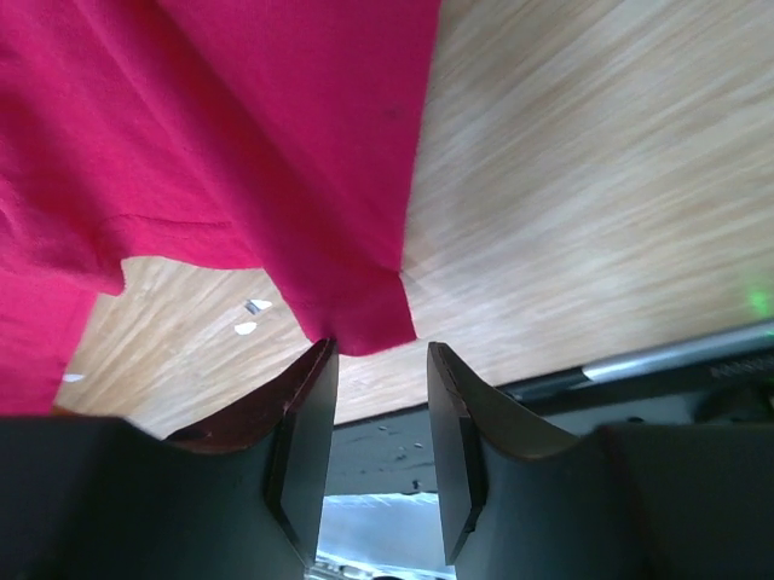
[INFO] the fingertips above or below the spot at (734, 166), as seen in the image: below
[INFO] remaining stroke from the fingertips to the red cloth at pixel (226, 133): 2.3 centimetres
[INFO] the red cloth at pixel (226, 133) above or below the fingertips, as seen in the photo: above
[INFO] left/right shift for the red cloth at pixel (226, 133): 3.8 centimetres left
